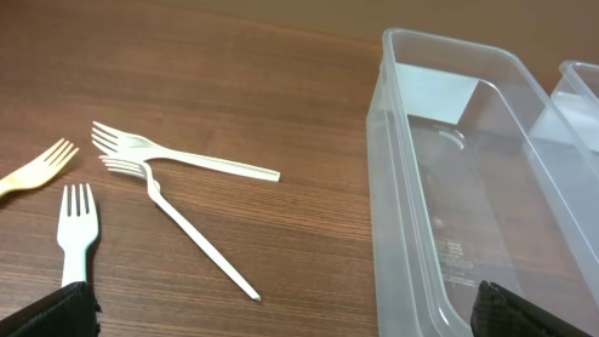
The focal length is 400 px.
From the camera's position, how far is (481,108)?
414 millimetres

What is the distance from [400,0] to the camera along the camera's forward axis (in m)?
0.56

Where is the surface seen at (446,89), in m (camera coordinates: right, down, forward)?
(0.152, -0.082, 0.410)

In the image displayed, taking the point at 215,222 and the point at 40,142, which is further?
the point at 40,142

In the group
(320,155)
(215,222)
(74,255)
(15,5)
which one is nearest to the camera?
(74,255)

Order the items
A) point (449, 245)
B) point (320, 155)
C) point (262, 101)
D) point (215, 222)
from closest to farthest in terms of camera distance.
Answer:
point (215, 222), point (449, 245), point (320, 155), point (262, 101)

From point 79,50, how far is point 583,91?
0.52 metres

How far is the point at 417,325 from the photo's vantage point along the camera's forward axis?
0.18 meters

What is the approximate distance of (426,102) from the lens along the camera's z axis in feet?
1.39

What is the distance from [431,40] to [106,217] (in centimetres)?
32.6

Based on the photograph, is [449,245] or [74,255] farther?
[449,245]

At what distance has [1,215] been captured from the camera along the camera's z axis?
0.878 ft

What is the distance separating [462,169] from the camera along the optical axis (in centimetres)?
39.8

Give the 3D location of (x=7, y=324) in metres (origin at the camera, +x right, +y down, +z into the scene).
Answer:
(-0.053, 0.028, 0.069)

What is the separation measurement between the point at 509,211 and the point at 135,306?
31.8 cm

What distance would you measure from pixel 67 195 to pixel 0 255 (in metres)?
0.06

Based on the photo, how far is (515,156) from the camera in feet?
1.21

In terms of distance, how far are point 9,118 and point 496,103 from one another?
1.513 feet

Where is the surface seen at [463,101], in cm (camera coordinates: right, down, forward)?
(17.2, -7.1, 41.7)

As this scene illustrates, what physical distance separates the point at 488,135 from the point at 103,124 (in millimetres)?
381

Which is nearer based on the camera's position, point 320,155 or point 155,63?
point 320,155

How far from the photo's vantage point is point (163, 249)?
271 mm

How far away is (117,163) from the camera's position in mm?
322
